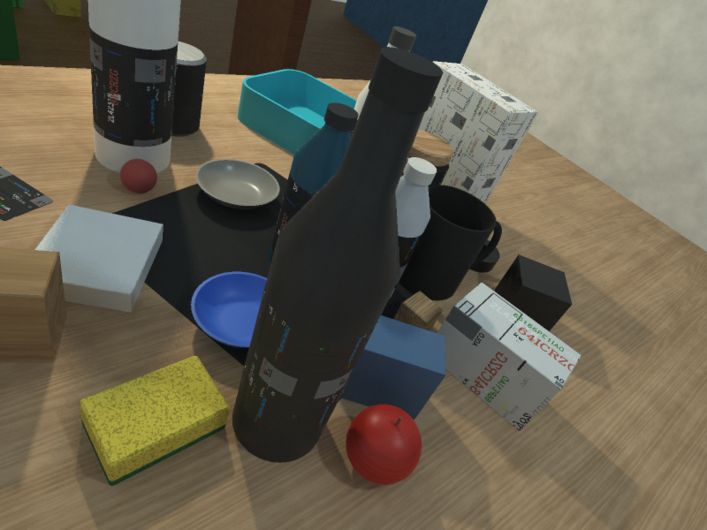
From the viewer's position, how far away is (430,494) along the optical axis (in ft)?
1.273

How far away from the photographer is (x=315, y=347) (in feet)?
0.920

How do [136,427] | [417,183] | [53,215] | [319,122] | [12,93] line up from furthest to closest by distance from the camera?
[319,122] > [12,93] > [53,215] > [417,183] > [136,427]

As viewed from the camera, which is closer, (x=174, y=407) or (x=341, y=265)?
(x=341, y=265)

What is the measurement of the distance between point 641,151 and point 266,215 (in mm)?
853

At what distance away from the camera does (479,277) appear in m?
0.644

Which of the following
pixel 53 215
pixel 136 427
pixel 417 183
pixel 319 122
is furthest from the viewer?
pixel 319 122

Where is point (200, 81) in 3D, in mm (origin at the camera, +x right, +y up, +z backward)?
(-210, 251, -647)

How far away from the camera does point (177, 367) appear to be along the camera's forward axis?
0.370 m

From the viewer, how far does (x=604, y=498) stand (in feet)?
1.431

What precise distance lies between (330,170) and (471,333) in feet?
0.683

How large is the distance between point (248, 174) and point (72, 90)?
0.988 ft

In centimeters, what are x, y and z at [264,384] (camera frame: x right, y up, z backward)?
(-5.9, -8.0, -31.7)

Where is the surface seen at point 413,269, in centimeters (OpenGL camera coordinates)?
(7.1, -0.6, -56.0)

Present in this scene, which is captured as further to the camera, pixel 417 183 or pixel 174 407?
pixel 417 183

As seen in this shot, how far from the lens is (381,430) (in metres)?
0.355

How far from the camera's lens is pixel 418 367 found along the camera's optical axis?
391mm

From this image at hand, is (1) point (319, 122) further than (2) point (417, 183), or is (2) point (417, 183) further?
(1) point (319, 122)

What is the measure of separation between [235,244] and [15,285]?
241mm

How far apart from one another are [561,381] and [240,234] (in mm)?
375

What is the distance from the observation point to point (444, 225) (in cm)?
51.2

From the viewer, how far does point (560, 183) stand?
3.282ft

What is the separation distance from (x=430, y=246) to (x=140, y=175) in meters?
0.337
